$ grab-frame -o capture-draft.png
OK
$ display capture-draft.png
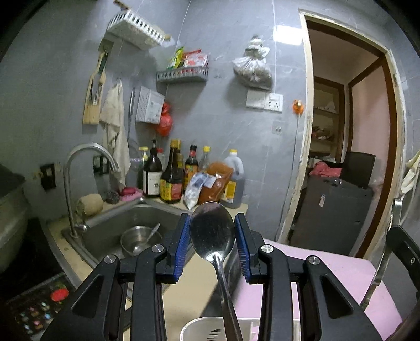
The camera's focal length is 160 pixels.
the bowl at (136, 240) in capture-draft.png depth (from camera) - 57.2 centimetres
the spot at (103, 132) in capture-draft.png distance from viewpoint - 50.2 centimetres
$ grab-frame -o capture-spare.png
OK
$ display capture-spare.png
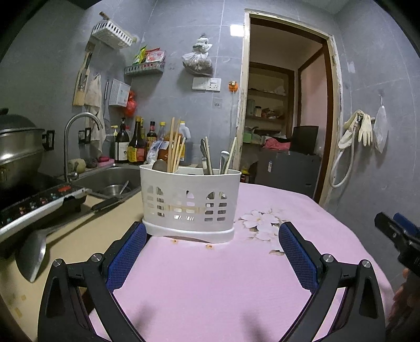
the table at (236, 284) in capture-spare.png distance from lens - 18.5 centimetres
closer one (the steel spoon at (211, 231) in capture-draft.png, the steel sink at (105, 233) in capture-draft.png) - the steel spoon
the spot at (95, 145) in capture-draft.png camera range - 32.0 centimetres
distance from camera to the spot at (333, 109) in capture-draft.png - 148.2 centimetres
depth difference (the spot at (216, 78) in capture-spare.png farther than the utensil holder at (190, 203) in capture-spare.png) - 58.6 centimetres
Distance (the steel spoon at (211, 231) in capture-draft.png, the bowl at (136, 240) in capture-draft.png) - 59.5 centimetres
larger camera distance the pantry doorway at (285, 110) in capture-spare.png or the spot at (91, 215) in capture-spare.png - the pantry doorway at (285, 110) in capture-spare.png
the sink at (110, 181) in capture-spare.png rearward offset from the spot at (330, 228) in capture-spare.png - 40.2 centimetres
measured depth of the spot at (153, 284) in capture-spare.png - 16.8 centimetres
